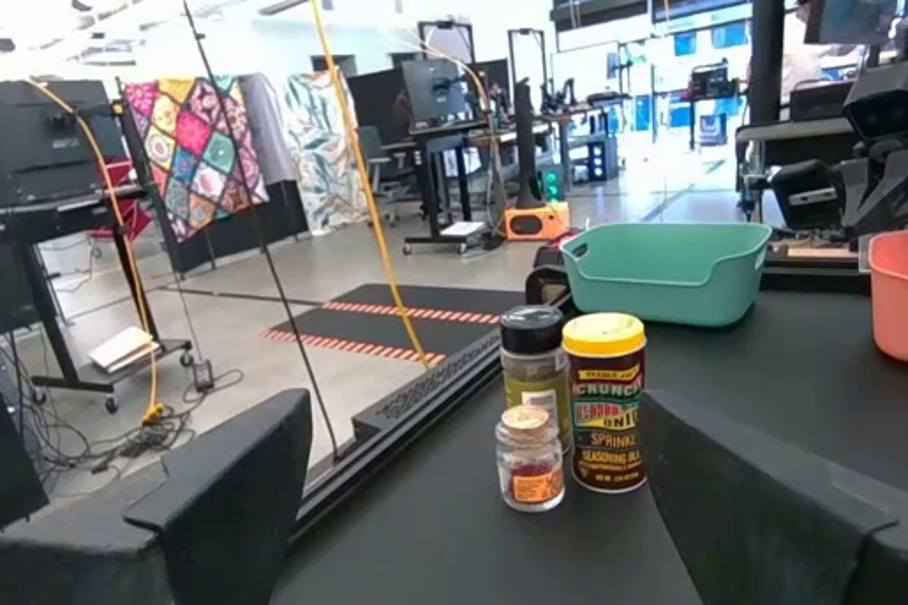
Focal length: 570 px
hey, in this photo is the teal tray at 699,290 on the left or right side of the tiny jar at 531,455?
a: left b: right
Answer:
b
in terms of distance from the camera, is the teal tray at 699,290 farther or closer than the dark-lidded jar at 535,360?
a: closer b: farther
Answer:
b
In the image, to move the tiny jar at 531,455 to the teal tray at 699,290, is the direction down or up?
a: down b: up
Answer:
b
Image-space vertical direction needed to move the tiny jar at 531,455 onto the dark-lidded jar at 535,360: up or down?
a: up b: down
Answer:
a
